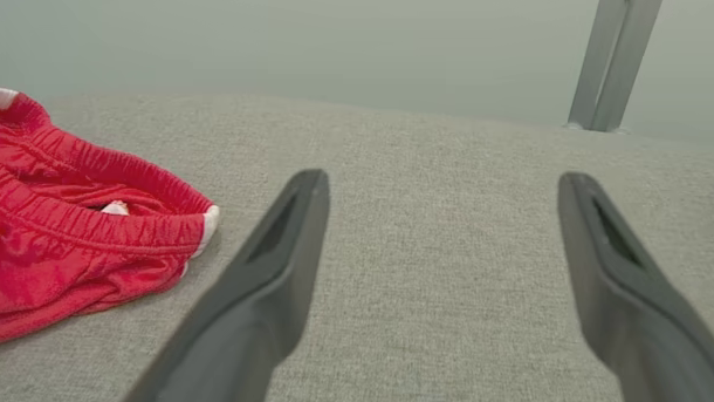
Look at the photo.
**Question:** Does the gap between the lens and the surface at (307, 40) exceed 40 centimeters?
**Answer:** yes

